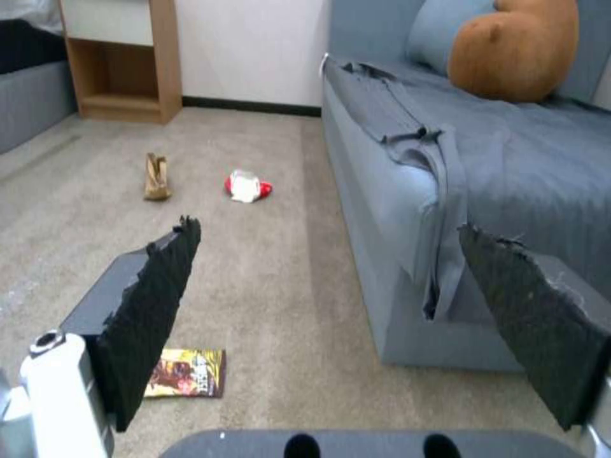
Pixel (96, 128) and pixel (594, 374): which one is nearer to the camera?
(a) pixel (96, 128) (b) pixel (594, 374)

b

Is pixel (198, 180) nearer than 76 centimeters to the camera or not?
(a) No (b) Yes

a

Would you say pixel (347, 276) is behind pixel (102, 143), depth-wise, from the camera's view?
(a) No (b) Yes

a

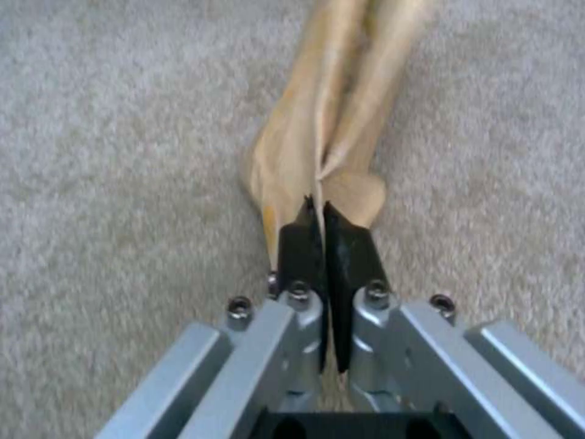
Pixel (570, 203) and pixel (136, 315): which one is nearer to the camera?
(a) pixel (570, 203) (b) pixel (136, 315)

b

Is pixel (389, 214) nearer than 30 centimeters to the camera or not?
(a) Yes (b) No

a

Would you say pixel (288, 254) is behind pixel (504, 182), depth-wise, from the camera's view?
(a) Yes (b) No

b

